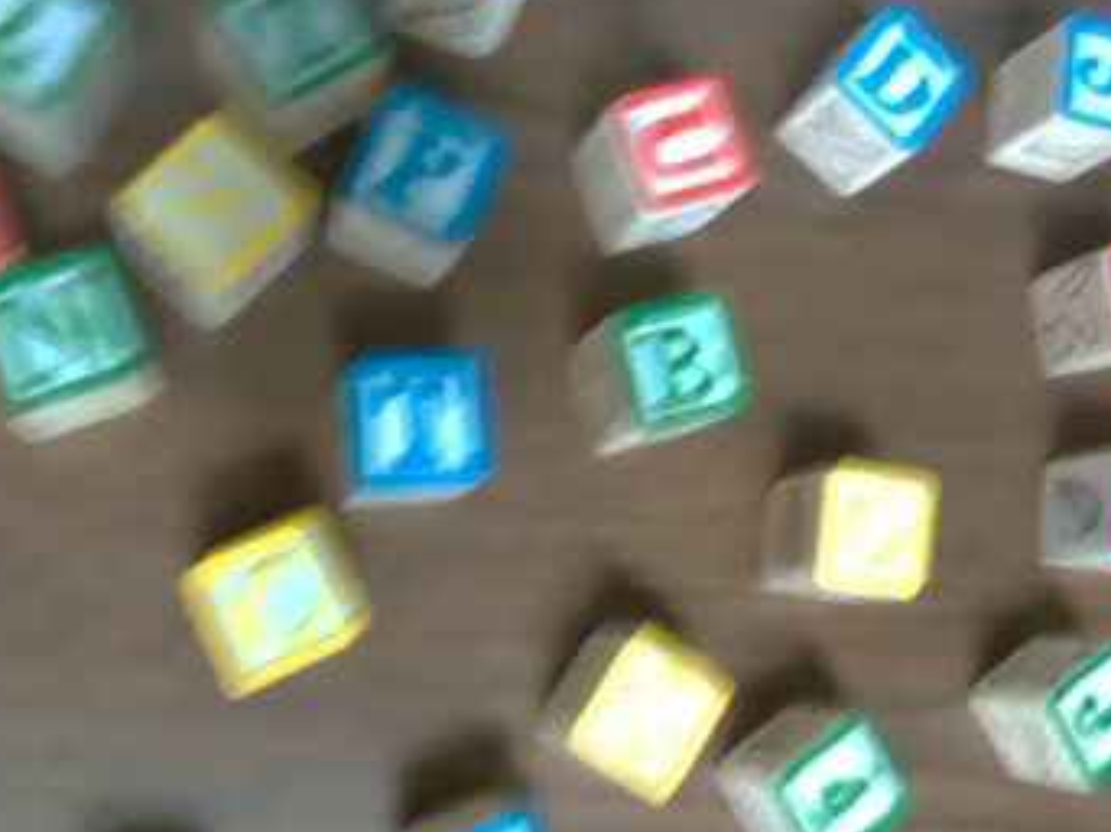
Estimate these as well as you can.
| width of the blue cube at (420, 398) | 0.034 meters |
